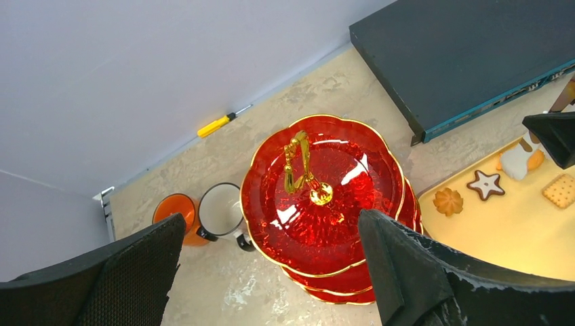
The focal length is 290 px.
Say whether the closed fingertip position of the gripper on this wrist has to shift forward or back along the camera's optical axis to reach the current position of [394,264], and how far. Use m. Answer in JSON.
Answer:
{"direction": "back", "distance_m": 0.045}

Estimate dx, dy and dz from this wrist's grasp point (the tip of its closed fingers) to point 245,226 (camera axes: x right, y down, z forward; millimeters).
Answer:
(-67, 72, 321)

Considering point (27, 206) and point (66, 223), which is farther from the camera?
point (66, 223)

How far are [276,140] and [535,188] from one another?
0.406m

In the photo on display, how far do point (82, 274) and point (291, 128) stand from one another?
0.255 meters

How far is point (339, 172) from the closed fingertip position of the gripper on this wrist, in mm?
156

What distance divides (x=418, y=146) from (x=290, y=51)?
326 millimetres

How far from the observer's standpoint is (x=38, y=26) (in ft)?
1.335

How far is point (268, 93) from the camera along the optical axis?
0.655 m

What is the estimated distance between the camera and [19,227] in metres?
0.516

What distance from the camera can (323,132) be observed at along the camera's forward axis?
1.003 ft

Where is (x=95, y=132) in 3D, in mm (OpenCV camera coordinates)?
(-387, -67, 570)

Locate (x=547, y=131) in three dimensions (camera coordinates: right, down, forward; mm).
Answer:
(301, -41, 339)

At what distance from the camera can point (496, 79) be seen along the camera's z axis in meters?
0.473

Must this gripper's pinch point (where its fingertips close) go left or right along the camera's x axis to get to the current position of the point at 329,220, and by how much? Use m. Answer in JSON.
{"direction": "right", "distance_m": 0.044}

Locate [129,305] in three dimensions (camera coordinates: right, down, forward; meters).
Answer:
(-0.053, 0.045, 0.094)

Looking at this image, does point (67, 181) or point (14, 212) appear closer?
point (14, 212)

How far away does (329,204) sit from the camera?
0.286 m

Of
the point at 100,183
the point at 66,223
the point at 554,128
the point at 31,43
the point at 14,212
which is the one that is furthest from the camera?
the point at 100,183

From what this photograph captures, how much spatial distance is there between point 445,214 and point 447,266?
1.435ft

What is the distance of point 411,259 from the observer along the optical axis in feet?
0.293

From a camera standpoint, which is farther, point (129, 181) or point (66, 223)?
point (129, 181)

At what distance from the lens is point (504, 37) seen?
0.495 meters

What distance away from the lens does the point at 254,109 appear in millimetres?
650

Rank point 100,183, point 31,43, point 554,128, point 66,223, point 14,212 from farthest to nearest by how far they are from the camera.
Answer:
point 100,183 > point 66,223 > point 14,212 > point 31,43 > point 554,128

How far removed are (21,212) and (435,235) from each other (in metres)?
0.728

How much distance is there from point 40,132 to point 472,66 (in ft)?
2.538
